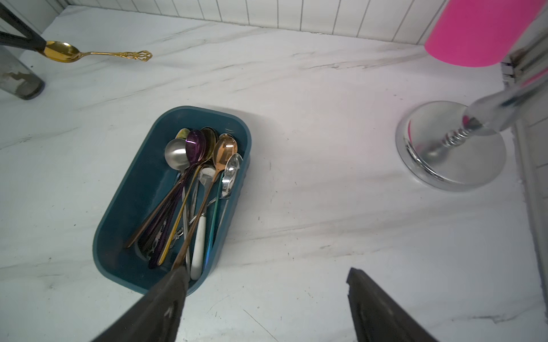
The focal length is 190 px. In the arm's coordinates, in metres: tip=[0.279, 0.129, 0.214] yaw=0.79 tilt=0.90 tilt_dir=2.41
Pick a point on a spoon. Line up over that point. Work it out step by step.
Spoon: at (227, 145)
Going straight down, the gripper lands at: (275, 271)
Gap right in the picture ≈ -0.077 m
Gap up in the picture ≈ 0.176 m
Picture right, in the arm's axes = (cos(yaw), sin(yaw)) = (cos(0.79), sin(0.79)) = (0.704, 0.710)
Picture up, in the arm's axes = (-sin(yaw), cos(yaw)) = (-0.710, 0.704)
Move = gap right * picture right + gap up * picture up = -0.077 * (0.704, 0.710) + 0.176 * (-0.710, 0.704) = (-0.179, 0.069) m
Target = tip + move = (0.279, 0.129) + (-0.179, 0.069) = (0.100, 0.198) m
Length of the move = sqrt((-0.179)^2 + 0.069^2) = 0.192 m
Already lined up (within 0.02 m)? 0.192 >= 0.02, so no
